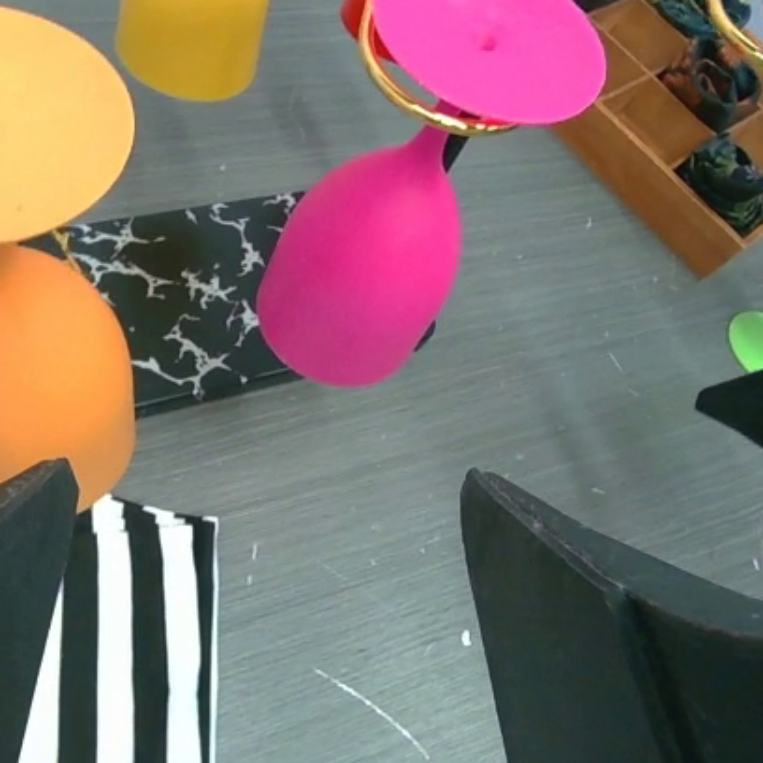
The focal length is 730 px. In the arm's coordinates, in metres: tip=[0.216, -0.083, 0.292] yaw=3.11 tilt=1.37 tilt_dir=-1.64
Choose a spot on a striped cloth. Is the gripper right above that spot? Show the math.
Striped cloth: at (116, 756)
Going straight down, the gripper lands at: (165, 659)
Gap right in the image ≈ -0.021 m
Gap up in the image ≈ -0.047 m
Image right, in the arm's axes = (cos(yaw), sin(yaw)) = (cos(3.11), sin(3.11)) = (-1.000, 0.032)
Image up, in the arm's axes = (-sin(yaw), cos(yaw)) = (-0.032, -1.000)
Move = gap right × image right + gap up × image up = -0.021 × (-1.000, 0.032) + (-0.047) × (-0.032, -1.000) = (0.023, 0.046) m
Target = tip + move = (0.216, -0.083) + (0.023, 0.046) = (0.239, -0.037) m
Length of the move = √(0.023² + 0.046²) = 0.051 m
Lined up (within 0.02 m)? 0.051 ≥ 0.02, so no
